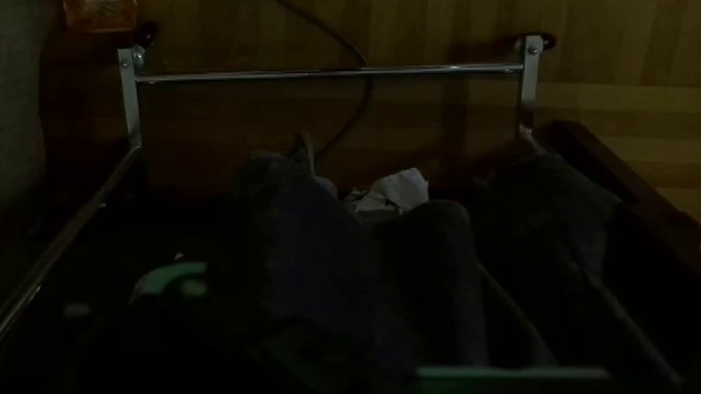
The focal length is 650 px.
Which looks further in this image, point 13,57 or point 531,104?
point 531,104

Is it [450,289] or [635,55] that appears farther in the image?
[635,55]

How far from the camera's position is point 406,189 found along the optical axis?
996 mm

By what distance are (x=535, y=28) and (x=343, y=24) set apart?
1.225 ft

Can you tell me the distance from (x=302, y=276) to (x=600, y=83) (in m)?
1.072

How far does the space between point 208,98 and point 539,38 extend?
2.137 ft

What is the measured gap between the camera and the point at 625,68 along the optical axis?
1320 mm

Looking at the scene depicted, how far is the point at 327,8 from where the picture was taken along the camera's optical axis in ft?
4.095

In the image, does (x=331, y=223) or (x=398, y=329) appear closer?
(x=398, y=329)

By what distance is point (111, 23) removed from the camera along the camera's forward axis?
1.217 metres

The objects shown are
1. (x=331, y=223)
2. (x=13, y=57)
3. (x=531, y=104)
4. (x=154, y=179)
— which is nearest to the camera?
(x=331, y=223)

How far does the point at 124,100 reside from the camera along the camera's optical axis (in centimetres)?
118.3

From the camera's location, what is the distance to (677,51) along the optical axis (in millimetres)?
1308

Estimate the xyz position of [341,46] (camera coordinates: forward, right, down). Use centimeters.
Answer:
(128.4, -1.9, -30.0)

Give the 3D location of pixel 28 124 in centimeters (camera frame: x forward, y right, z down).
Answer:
(112.2, -57.2, -12.9)

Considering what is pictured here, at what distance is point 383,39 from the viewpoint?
50.26 inches

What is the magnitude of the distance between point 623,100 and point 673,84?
10.1 cm

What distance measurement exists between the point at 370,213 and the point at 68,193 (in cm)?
77.3

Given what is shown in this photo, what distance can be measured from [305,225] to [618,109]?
1.041 m

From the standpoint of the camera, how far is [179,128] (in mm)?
1345

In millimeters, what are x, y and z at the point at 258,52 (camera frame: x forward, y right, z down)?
(1284, -185, -291)

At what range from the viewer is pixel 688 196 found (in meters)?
1.448

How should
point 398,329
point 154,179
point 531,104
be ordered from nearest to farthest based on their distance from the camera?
point 398,329, point 531,104, point 154,179
